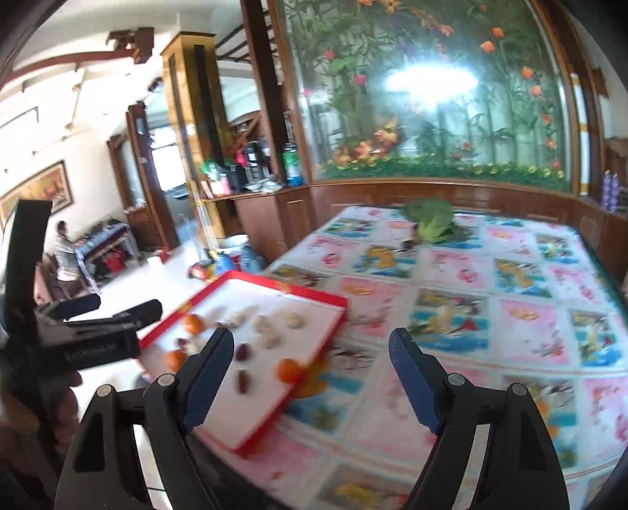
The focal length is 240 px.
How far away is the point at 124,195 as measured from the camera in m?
3.377

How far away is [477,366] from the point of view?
21.1cm

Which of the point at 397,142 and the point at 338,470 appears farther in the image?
the point at 397,142

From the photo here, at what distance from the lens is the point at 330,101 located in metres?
1.221

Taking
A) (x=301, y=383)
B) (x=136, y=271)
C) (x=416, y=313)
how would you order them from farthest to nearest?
(x=136, y=271)
(x=416, y=313)
(x=301, y=383)

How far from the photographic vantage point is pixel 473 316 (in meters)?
0.278

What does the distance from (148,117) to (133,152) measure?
1.338 metres

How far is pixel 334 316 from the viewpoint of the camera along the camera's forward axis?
1.114 ft

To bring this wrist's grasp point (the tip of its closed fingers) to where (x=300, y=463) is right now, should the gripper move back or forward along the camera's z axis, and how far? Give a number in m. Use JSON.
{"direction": "forward", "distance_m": 0.035}

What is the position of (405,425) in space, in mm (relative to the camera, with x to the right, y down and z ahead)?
(89, 153, 180)

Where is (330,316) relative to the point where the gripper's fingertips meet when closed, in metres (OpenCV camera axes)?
(0.026, 0.037, 0.212)

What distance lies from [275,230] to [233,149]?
98.3 cm

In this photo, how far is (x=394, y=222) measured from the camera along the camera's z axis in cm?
61.6

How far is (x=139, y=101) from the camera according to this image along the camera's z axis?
2.148m

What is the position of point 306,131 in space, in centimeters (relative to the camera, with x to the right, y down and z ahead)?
(-3.0, -85.2, 137.8)

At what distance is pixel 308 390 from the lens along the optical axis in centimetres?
24.1

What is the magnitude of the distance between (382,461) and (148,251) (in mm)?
4322

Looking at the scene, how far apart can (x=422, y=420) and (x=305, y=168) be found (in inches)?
61.36

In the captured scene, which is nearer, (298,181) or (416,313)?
(416,313)

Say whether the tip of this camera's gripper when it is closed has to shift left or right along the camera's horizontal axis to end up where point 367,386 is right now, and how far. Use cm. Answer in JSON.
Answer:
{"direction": "right", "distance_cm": 6.0}

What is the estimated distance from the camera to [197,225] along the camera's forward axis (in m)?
2.138

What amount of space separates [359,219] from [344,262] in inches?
9.52

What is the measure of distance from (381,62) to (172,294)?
2.459 meters

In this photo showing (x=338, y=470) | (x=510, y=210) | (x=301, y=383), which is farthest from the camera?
(x=510, y=210)

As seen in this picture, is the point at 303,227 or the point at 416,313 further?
the point at 303,227

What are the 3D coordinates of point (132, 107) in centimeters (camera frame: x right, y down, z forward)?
(-252.3, -223.2, 214.6)

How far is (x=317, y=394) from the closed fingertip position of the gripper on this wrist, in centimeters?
14.8
